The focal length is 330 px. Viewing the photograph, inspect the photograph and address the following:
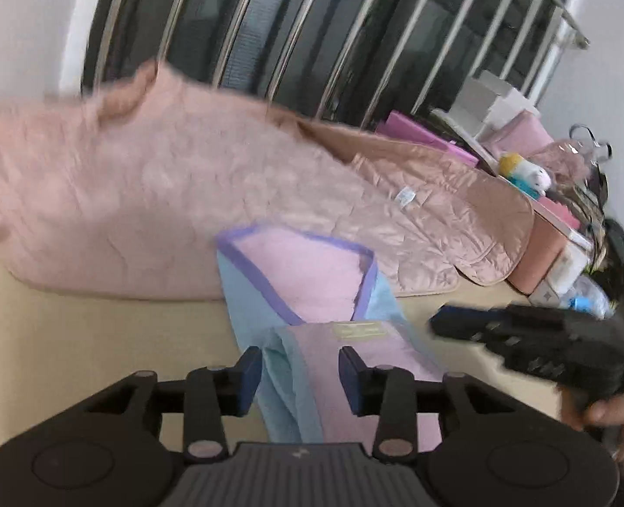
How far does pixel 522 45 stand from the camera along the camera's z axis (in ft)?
2.480

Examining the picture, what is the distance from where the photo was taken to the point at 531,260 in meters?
0.472

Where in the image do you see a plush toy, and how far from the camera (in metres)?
(525, 174), 0.525 metres

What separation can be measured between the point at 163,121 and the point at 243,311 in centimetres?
42.9

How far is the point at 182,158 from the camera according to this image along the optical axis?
1.307ft

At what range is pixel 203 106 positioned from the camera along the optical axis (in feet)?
1.950

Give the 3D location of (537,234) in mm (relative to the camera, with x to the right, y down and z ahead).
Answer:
(382, -38, 459)

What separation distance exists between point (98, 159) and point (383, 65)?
27.89 inches

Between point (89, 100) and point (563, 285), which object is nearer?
point (89, 100)

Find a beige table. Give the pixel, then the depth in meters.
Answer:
(63, 348), 0.154 meters

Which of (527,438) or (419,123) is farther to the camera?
(419,123)

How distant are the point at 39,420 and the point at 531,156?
2.652 feet

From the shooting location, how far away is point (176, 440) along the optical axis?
0.142m

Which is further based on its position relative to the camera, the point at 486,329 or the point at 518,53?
the point at 518,53

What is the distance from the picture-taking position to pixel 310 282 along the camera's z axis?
28.9cm

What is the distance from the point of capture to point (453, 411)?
0.069 metres

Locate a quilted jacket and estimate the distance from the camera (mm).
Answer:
[172,196], 315 mm

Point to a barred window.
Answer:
(303,52)

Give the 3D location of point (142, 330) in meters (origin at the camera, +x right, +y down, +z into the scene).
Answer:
(-0.112, 0.050, 0.192)

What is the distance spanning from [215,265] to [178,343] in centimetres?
7.9

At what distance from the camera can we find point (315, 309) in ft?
0.887
